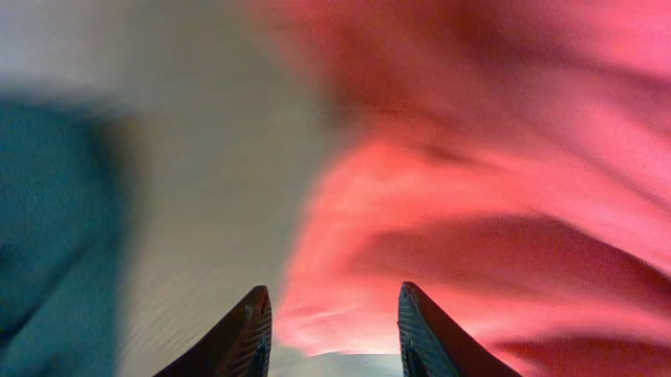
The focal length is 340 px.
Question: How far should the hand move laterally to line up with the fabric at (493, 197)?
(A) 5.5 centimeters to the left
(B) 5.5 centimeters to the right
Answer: B

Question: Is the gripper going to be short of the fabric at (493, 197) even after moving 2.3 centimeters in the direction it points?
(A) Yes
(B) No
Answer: A

